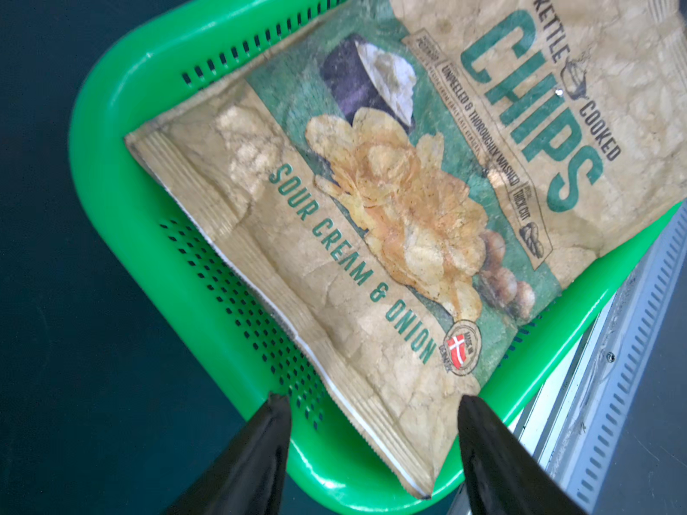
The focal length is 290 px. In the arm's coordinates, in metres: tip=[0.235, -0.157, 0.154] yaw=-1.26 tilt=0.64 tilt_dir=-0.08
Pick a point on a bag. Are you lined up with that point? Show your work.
Bag: pixel (409, 172)
Spot straight below the gripper: (346, 368)
Error right in the image ≈ 0.033 m
Error up in the image ≈ 0.097 m
Image right, in the arm's axes = (cos(yaw), sin(yaw)) = (cos(-1.26), sin(-1.26)) = (0.306, -0.952)
Image up, in the arm's axes = (-sin(yaw), cos(yaw)) = (0.952, 0.306)
Move = error right × image right + error up × image up = 0.033 × (0.306, -0.952) + 0.097 × (0.952, 0.306) = (0.102, -0.002) m
New position = tip + move = (0.235, -0.157) + (0.102, -0.002) = (0.337, -0.159) m
Length of the move = √(0.102² + (-0.002)²) = 0.102 m
Lined up (within 0.02 m)? 0.102 ≥ 0.02, so no
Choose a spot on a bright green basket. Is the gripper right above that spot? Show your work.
Bright green basket: pixel (203, 40)
Spot straight below the gripper: (346, 368)
Error right in the image ≈ -0.073 m
Error up in the image ≈ 0.154 m
Image right, in the arm's axes = (cos(yaw), sin(yaw)) = (cos(-1.26), sin(-1.26)) = (0.306, -0.952)
Image up, in the arm's axes = (-sin(yaw), cos(yaw)) = (0.952, 0.306)
Move = error right × image right + error up × image up = -0.073 × (0.306, -0.952) + 0.154 × (0.952, 0.306) = (0.124, 0.117) m
New position = tip + move = (0.235, -0.157) + (0.124, 0.117) = (0.359, -0.040) m
Length of the move = √(0.124² + 0.117²) = 0.170 m
Lined up (within 0.02 m)? 0.170 ≥ 0.02, so no
